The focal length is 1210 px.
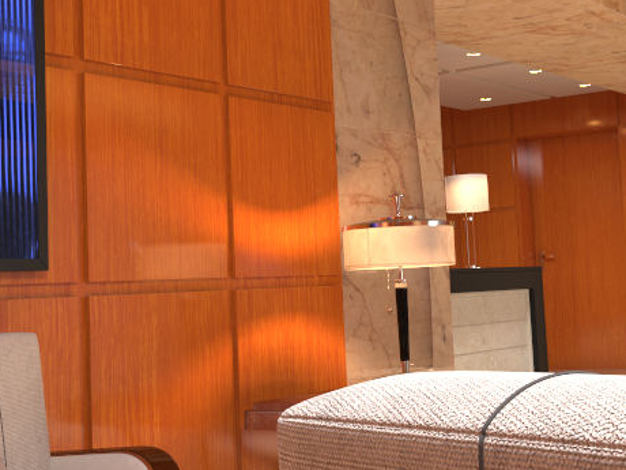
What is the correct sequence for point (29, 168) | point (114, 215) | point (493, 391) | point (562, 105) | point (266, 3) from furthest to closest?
1. point (562, 105)
2. point (266, 3)
3. point (114, 215)
4. point (29, 168)
5. point (493, 391)

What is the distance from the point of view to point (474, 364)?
9.85 metres

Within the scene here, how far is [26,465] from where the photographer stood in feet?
11.9

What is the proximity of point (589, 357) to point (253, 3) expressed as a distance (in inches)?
375

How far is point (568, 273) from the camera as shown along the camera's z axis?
13.9 m

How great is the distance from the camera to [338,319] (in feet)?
18.1

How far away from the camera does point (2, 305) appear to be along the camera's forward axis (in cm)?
400

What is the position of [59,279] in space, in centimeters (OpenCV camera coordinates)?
(-87, 15, 421)

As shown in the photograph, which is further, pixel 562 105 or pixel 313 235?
pixel 562 105

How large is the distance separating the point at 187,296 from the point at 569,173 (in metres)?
9.84

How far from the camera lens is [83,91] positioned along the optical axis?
4350 mm

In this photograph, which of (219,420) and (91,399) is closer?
(91,399)

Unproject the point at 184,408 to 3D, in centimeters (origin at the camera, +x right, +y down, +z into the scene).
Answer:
(-49, 65, 467)

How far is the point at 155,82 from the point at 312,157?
3.30 ft

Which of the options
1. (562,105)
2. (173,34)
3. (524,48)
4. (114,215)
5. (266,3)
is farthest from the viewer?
(562,105)

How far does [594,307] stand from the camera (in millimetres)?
13702

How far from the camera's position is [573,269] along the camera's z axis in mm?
13853

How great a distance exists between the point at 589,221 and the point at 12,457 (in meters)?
10.9

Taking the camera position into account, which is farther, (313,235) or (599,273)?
(599,273)

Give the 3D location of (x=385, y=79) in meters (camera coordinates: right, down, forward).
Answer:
(0.37, -0.79, 6.07)

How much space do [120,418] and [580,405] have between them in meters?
3.96

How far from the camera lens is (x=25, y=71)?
13.3 ft

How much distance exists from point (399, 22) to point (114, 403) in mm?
2753
